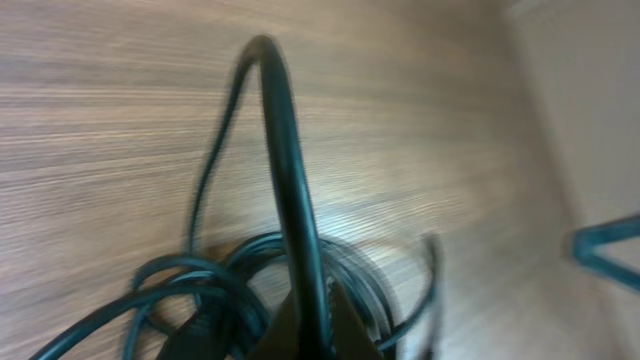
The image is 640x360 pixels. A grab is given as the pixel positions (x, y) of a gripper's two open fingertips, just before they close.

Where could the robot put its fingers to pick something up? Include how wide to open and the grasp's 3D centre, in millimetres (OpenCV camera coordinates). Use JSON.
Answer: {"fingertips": [[199, 85], [260, 110]], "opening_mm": 44, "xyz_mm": [-61, -56, 219]}

